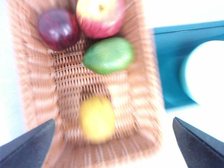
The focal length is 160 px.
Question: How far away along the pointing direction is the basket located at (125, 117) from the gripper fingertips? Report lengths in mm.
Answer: 150

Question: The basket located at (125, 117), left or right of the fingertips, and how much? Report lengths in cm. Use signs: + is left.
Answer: -1.9

